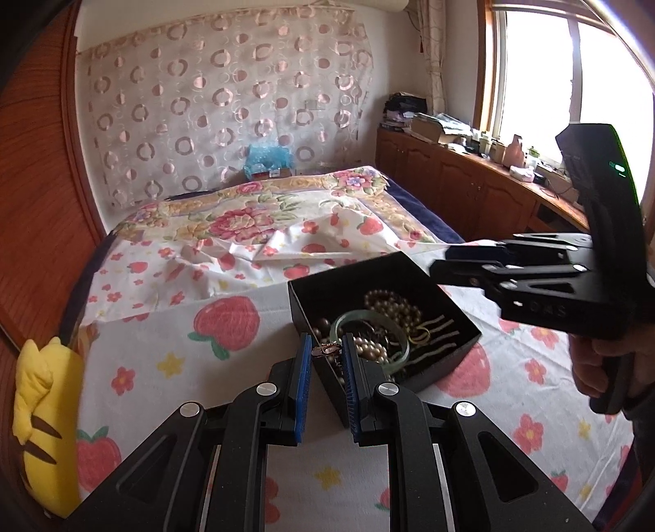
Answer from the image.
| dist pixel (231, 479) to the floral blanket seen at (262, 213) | 108 cm |
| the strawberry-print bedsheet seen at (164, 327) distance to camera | 24 cm |
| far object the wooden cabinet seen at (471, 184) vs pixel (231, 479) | the wooden cabinet seen at (471, 184) |
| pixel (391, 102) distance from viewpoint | 172 cm |
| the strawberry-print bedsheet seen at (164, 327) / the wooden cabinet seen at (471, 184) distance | 159 cm |
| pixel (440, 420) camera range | 7 cm |
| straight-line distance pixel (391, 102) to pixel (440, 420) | 232 cm |
